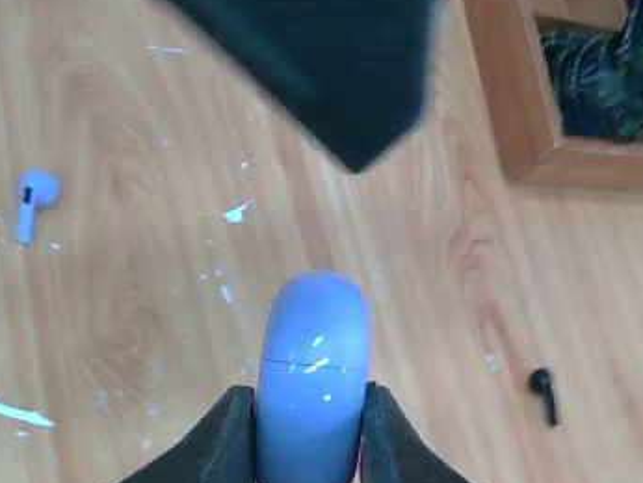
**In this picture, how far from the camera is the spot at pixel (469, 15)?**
48.0 cm

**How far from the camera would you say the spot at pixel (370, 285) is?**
37.9 cm

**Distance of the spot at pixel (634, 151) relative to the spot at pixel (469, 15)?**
13.9 cm

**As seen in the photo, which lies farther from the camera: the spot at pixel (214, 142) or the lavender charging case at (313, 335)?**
The spot at pixel (214, 142)

